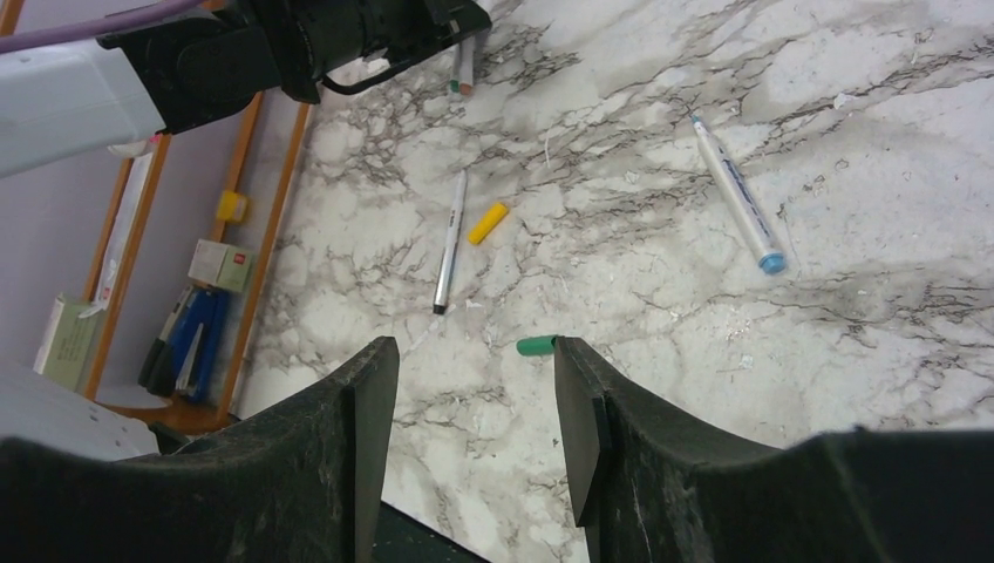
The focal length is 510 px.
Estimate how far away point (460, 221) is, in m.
0.439
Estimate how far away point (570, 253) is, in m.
0.361
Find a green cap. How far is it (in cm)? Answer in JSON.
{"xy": [532, 346], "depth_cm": 35.7}
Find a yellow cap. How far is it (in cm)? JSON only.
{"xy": [498, 211], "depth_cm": 40.6}
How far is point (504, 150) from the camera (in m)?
0.425
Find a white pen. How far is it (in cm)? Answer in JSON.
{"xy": [757, 233], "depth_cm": 27.7}
